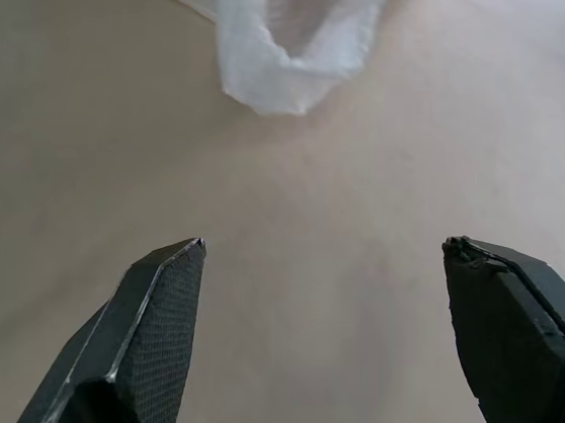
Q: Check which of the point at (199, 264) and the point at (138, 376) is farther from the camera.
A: The point at (199, 264).
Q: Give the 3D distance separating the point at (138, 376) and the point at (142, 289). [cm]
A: 1.5 centimetres.
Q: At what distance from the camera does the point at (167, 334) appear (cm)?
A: 7.3 centimetres.
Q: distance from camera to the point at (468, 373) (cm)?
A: 8.3 centimetres.
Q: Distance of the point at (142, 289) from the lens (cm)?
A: 6.9 centimetres.
